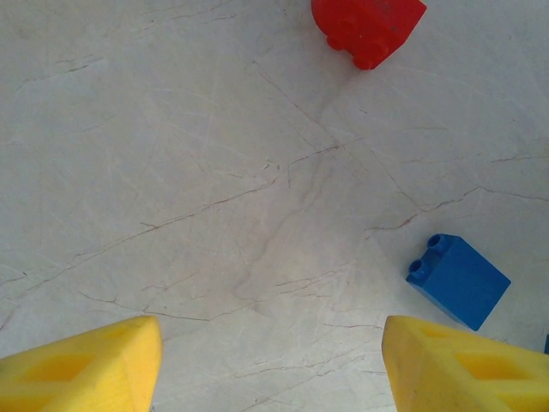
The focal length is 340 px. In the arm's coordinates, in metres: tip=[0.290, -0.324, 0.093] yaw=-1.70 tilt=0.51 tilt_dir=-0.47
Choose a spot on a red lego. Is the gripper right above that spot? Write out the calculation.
Red lego: pixel (369, 29)
Going straight down, the gripper lands at: (244, 283)
Offset right in the image ~ 0.051 m
Offset up in the image ~ 0.112 m
Image right, in the arm's axes = (cos(yaw), sin(yaw)) = (cos(-1.70), sin(-1.70)) = (-0.129, -0.992)
Image up, in the arm's axes = (-sin(yaw), cos(yaw)) = (0.992, -0.129)
Move = offset right * image right + offset up * image up = 0.051 * (-0.129, -0.992) + 0.112 * (0.992, -0.129) = (0.105, -0.065) m
New position = tip + move = (0.290, -0.324) + (0.105, -0.065) = (0.395, -0.389) m
Distance to move = sqrt(0.105**2 + (-0.065)**2) = 0.123 m
Lined up (within 0.02 m)? 0.123 >= 0.02, so no
